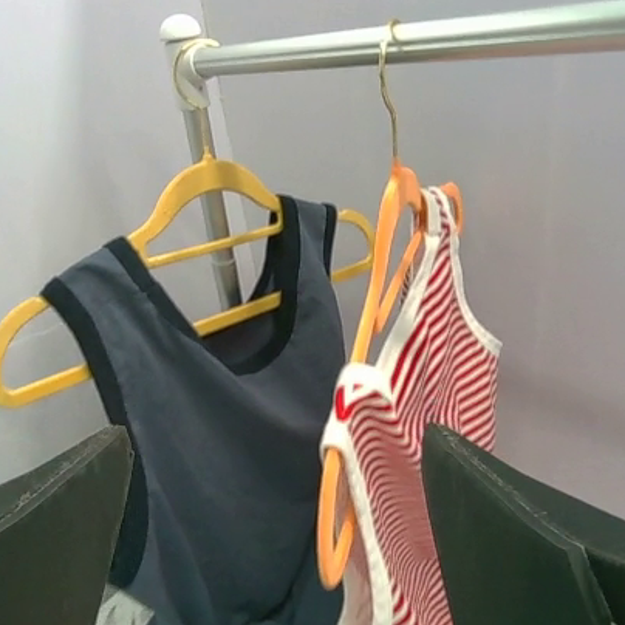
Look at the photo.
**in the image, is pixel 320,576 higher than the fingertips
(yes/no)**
No

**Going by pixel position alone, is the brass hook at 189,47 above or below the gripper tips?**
Above

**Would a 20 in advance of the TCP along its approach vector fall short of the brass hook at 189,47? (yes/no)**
No

